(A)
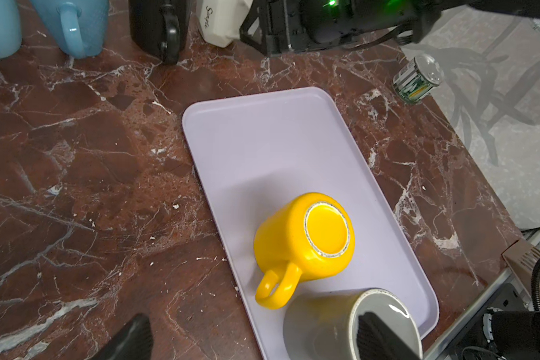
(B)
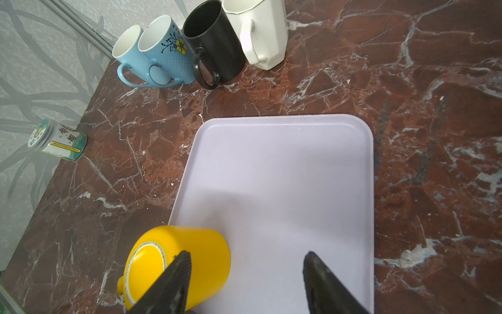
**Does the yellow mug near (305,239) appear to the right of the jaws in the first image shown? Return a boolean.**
true

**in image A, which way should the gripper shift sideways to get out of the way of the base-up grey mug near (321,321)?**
left

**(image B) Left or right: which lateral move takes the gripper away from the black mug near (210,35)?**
right

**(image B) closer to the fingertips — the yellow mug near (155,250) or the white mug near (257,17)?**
the yellow mug

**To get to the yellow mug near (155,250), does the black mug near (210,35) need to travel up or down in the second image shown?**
down

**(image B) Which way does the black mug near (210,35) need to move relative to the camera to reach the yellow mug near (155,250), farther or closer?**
closer

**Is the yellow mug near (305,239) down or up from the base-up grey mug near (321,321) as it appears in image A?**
up

